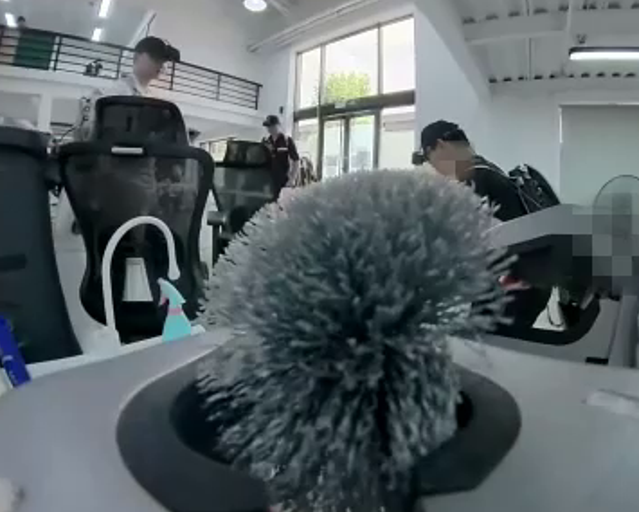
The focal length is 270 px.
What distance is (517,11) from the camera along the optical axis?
1523 mm

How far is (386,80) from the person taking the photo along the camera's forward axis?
418.9cm

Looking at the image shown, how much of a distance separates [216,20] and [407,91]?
4.38 metres

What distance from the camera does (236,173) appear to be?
152.0 cm

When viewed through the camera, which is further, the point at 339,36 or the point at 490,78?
the point at 339,36

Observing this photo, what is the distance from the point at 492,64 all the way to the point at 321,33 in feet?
11.79

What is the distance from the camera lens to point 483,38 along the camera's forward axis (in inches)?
71.77

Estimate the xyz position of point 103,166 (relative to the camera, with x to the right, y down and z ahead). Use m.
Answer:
(-0.650, -0.232, 0.656)

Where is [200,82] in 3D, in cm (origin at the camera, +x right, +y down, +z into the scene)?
(-258.1, -356.7, 469.0)

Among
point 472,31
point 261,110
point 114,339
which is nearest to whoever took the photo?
point 114,339

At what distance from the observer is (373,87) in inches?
171.79

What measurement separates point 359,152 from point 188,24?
4.48 m

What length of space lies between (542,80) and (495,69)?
34.00 inches

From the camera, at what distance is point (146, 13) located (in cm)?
332.9

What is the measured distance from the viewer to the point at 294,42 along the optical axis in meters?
4.76

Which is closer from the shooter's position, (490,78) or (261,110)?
(490,78)

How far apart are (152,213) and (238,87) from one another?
598.1 centimetres

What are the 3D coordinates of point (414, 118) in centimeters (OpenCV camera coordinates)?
(160.9, -221.9, 394.9)

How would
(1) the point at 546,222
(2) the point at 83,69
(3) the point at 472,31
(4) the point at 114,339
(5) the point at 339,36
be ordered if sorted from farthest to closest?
1. (5) the point at 339,36
2. (2) the point at 83,69
3. (3) the point at 472,31
4. (4) the point at 114,339
5. (1) the point at 546,222

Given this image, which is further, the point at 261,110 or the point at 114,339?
the point at 261,110

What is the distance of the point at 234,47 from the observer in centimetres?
480.3

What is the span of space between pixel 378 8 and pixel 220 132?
13.743 ft

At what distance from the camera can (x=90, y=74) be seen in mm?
3278
